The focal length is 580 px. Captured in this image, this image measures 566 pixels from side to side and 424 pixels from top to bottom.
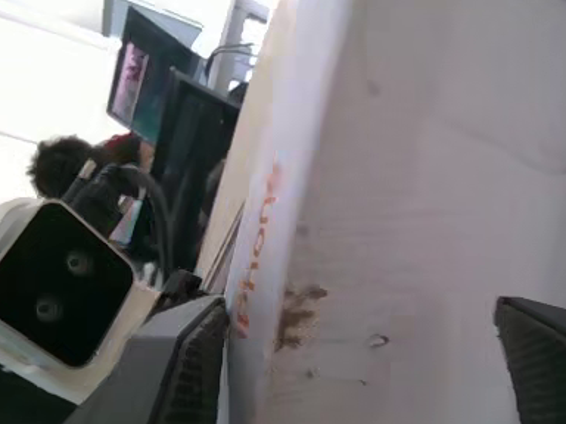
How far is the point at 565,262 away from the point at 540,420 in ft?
0.161

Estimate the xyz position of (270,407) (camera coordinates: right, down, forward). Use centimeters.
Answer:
(-0.2, 3.1, 9.1)

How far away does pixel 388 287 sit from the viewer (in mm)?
105

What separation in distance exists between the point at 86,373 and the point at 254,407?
11.9 cm

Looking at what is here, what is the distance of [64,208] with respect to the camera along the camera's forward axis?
195 millimetres

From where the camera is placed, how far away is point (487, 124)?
11.3cm

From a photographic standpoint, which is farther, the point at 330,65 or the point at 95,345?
the point at 95,345

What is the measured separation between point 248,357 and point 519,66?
3.06 inches

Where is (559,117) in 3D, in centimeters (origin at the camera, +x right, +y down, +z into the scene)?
(5.7, -2.0, 12.0)

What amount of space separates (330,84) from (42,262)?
0.412ft

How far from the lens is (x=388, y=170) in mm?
105

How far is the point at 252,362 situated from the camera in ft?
0.296

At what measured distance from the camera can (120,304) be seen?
0.199 metres

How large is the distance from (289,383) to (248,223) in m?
0.028

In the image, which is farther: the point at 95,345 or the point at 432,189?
the point at 95,345

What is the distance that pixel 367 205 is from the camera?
0.103m

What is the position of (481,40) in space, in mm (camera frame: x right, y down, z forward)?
(38, -33, 112)

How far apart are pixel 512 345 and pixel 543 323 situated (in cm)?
1.2

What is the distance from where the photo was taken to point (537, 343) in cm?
8.1

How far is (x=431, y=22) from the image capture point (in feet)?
0.351
